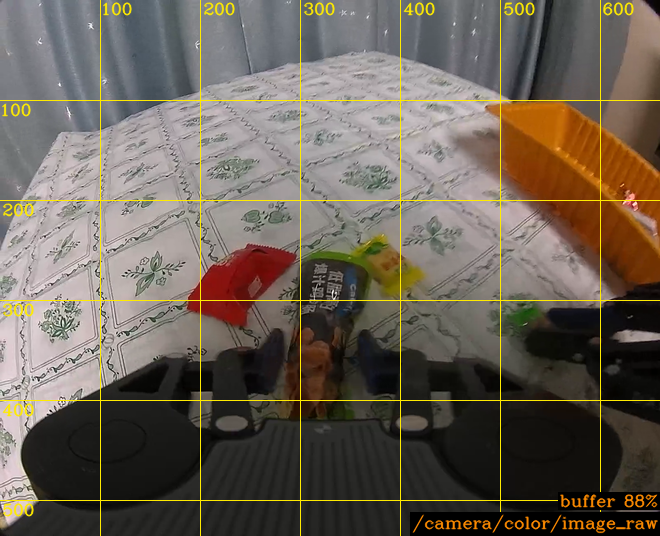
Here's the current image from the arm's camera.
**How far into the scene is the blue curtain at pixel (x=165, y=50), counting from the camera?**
Approximately 18.3 inches.

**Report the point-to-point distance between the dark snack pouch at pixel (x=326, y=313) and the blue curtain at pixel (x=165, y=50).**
Approximately 25.4 inches.

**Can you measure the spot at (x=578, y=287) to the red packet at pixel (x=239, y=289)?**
It comes to 10.1 inches.

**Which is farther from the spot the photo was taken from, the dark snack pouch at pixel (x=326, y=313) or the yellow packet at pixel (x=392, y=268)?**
Looks like the yellow packet.

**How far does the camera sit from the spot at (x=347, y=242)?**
8.8 inches or so.

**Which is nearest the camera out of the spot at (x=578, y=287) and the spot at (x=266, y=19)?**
The spot at (x=578, y=287) is in front.

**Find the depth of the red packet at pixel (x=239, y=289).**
Roughly 7.2 inches from the viewpoint.

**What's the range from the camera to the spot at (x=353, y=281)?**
The spot at (x=353, y=281) sits about 7.1 inches away.

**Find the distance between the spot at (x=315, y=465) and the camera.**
Looks like 1.9 inches.

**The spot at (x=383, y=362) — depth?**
Looks like 3.9 inches.

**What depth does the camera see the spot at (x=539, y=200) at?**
9.9 inches from the camera.

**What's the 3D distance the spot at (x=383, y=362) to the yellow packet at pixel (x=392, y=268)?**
4.3 inches

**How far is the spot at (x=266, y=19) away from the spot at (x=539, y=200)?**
24.7 inches or so.

